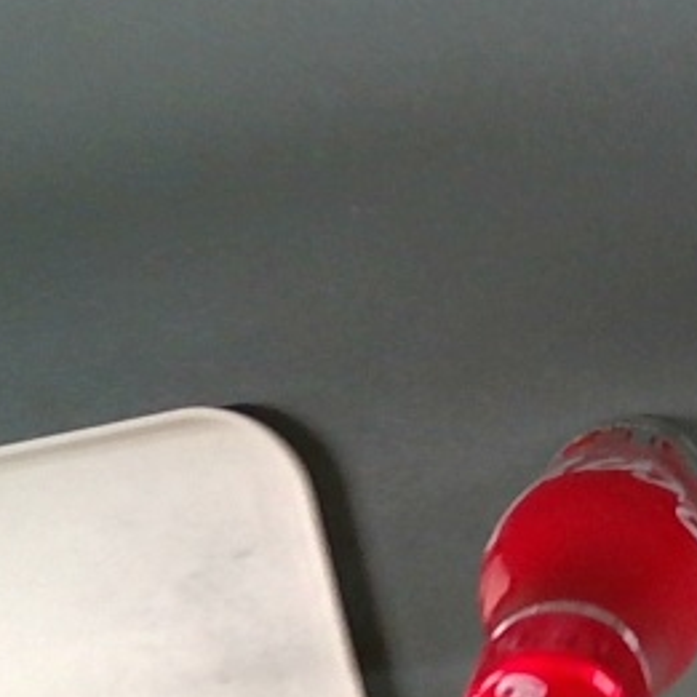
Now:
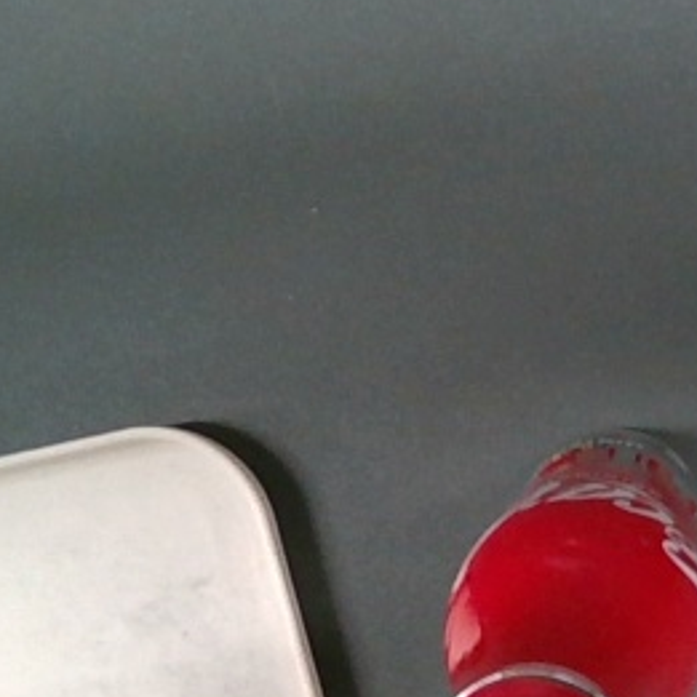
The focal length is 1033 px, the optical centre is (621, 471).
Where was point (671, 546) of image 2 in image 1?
[683, 512]
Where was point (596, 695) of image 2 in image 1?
[618, 628]
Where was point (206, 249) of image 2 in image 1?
[255, 244]
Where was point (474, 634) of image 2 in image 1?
[508, 580]
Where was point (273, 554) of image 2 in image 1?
[312, 528]
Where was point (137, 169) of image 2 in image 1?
[192, 169]
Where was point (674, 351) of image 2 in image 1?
[687, 343]
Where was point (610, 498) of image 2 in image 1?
[628, 469]
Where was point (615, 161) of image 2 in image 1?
[635, 167]
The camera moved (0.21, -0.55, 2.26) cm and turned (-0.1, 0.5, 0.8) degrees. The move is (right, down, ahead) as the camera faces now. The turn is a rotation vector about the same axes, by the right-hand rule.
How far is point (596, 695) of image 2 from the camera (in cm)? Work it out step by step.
Match in image 1: (618, 628)
Lens distortion: small
With the camera's turn undone = (618, 628) rotated by (0.1, -0.5, -0.8) degrees = (611, 626)
Parallax in y = 626 - 695 = -69 px
Pixels from centre = 626 - 471 = 155 px
Depth = (focal length × move down - pixels from centre × move ahead) / parallax = (1033 × (-0.55) - 155 × 2.26) / (-69) = (-568.15 - 350.3) / (-69) = -918.45 / (-69) = 13.3 cm
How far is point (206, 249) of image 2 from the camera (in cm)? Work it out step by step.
Match in image 1: (255, 244)
Lens distortion: small
With the camera's turn undone = (255, 244) rotated by (0.1, -0.5, -0.8) degrees = (242, 247)
Parallax in x = 242 - 206 = 36 px
Pixels from centre = 242 - 621 = -379 px
Depth = (focal length × move right - pixels from centre × move ahead) / parallax = (1033 × 0.21 - (-379) × 2.26) / 36 = (216.93 - (-856.54)) / 36 = 1073.47 / 36 = 29.8 cm
